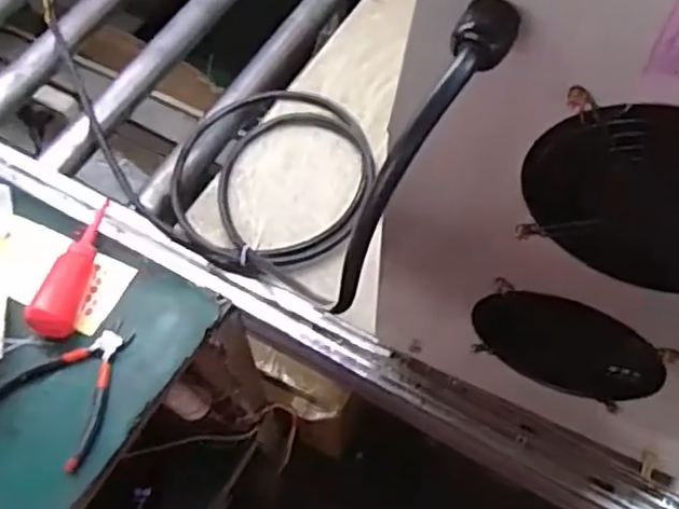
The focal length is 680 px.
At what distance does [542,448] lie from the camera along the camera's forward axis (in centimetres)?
68.9

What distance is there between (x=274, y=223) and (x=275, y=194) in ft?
0.134

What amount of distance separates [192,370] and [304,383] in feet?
0.688

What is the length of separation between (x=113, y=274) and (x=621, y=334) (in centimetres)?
54.8

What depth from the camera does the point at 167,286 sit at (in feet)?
2.437

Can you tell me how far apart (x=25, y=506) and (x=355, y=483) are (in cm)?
80.0

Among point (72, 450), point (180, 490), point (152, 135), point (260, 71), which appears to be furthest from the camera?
point (152, 135)

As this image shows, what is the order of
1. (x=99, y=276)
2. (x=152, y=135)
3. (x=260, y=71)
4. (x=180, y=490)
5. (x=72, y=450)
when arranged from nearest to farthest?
(x=72, y=450) < (x=99, y=276) < (x=260, y=71) < (x=180, y=490) < (x=152, y=135)

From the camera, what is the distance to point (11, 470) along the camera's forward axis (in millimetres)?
647

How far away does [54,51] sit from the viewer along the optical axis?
1.006 meters

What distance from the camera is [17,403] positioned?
705 millimetres

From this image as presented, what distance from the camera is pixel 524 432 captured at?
697 mm

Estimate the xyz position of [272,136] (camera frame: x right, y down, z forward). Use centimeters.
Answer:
(-8.6, -15.2, 87.7)

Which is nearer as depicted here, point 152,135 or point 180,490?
point 180,490

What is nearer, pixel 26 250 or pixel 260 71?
pixel 26 250

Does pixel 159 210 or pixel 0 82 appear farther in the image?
pixel 0 82

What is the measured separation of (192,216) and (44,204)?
18.0 cm

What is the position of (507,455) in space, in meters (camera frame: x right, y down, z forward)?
(0.174, 0.208, 0.706)

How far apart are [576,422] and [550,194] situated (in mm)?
316

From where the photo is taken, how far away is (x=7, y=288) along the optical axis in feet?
2.576

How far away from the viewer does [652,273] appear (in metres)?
0.401

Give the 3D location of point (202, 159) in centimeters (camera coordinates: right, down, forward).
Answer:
(-17.9, -12.5, 89.2)

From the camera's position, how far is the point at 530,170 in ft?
1.267
